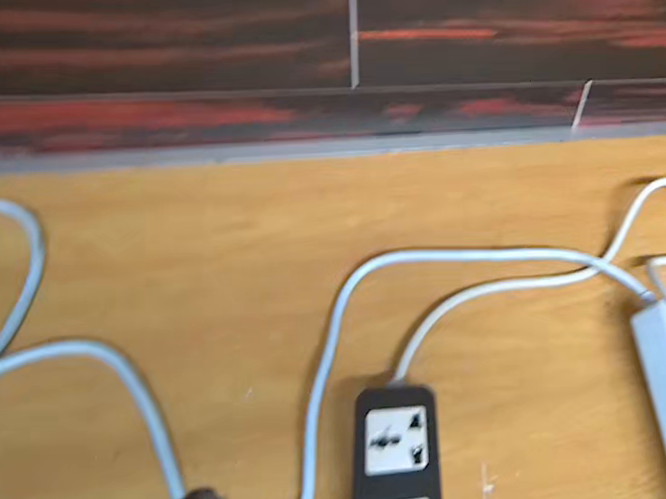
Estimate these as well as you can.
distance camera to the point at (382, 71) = 20.3 in
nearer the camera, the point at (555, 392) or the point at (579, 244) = The point at (555, 392)
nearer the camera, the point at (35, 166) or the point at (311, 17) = The point at (311, 17)
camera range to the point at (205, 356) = 17.5 in
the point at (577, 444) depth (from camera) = 15.1 in
